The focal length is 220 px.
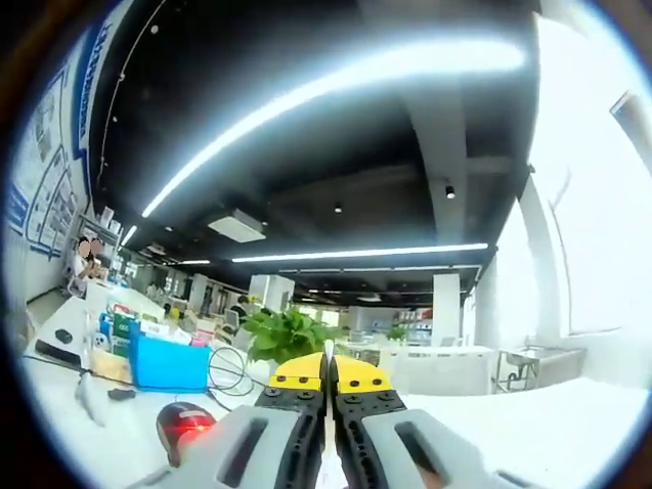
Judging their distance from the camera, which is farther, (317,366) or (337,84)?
(337,84)

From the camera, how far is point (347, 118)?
1.88 m

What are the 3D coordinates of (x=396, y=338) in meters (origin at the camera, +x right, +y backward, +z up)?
(1.209, -3.371, -1.622)

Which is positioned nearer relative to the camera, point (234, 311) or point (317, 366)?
point (317, 366)

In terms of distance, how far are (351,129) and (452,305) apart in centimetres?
430.0

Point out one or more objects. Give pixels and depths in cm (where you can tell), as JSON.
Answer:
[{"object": "blue bin", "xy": [167, 366]}, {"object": "scanner", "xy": [186, 427]}, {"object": "plant", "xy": [286, 331], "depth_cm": 62.5}]

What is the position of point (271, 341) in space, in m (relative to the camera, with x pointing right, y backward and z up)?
(-0.169, -0.602, -0.292)

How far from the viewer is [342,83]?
4.109 feet

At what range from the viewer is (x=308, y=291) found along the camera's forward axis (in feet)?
16.50

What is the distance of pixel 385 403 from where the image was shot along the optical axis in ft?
0.20

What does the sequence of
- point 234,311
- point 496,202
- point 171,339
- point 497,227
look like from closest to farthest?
point 171,339, point 496,202, point 497,227, point 234,311

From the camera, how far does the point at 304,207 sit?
3.31 meters

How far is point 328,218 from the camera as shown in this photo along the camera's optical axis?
11.438ft

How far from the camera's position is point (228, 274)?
17.153 feet

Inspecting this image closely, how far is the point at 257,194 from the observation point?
3168mm

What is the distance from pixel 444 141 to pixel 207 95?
8.221ft

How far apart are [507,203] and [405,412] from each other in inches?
136.86

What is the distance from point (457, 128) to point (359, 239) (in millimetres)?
2664
